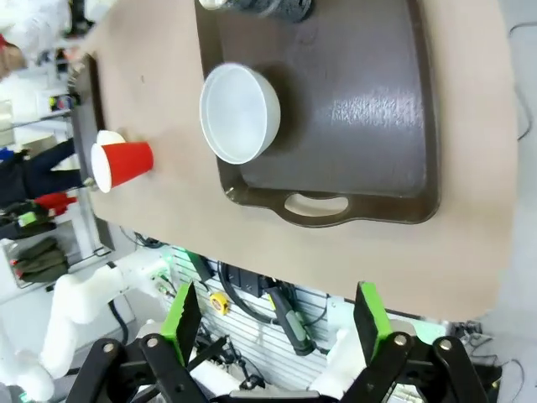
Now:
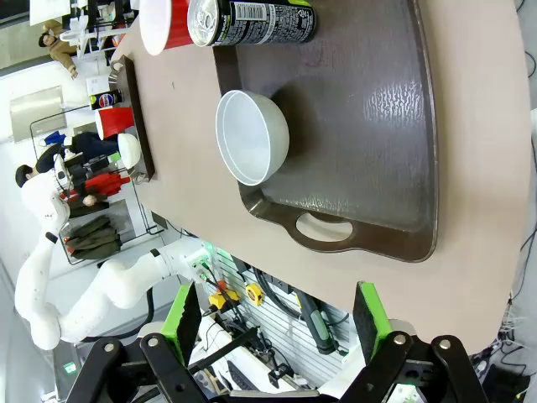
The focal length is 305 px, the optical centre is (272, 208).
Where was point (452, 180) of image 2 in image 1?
[448, 143]
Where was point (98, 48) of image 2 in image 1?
[50, 60]
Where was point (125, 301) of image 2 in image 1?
[84, 316]
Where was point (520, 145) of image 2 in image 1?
[507, 106]
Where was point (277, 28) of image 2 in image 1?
[282, 1]
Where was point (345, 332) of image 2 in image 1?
[322, 331]
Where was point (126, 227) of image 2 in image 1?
[73, 249]
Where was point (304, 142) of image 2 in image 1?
[294, 120]
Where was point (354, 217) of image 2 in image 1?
[349, 190]
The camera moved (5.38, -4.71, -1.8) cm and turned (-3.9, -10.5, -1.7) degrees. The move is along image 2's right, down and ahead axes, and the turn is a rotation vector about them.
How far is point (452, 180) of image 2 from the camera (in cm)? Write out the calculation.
Match in image 1: (448, 143)
Lens distortion: too large to triangulate
Depth ≈ 22.4 cm
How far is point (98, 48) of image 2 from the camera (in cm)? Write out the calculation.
Match in image 1: (50, 60)
Lens distortion: too large to triangulate
Depth ≈ 269.4 cm
